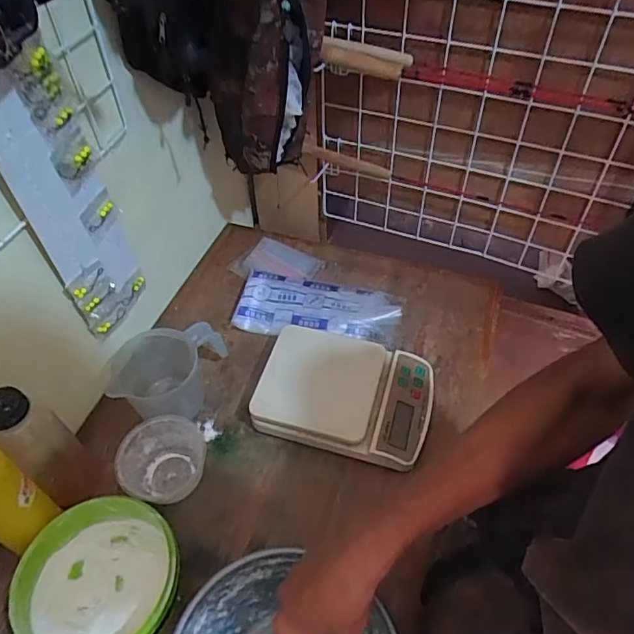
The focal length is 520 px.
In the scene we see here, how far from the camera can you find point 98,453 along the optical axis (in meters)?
0.672

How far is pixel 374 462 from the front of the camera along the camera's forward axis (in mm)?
640

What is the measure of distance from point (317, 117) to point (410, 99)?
136 millimetres

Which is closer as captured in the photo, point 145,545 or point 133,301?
point 145,545

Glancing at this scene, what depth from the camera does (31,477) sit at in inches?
21.53

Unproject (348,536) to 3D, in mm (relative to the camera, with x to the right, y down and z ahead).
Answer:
(37, 254, 607)

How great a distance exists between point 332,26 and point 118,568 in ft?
2.348

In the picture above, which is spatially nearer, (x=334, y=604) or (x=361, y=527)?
(x=334, y=604)

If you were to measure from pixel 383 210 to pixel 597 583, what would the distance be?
68.1 cm

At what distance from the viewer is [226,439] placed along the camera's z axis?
2.214 feet

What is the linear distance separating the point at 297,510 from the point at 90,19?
58.5cm

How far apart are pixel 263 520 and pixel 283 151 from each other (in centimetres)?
49.5

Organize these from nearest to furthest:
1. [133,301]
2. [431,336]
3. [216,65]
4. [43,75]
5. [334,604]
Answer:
[334,604] → [43,75] → [216,65] → [133,301] → [431,336]

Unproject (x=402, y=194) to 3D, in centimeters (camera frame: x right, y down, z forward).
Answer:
(14.0, -20.0, 85.1)

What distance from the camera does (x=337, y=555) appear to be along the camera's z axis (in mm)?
407

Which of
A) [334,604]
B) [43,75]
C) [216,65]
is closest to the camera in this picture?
[334,604]

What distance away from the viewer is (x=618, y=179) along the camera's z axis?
683mm

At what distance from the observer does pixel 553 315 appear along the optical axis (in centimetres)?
90.5

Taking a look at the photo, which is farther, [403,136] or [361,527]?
[403,136]

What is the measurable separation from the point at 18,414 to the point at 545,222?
2.385 feet

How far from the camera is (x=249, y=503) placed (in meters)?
0.629

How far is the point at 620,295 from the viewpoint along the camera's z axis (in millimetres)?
315

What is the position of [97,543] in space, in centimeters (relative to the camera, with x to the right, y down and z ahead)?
(-24.7, 25.5, 59.2)
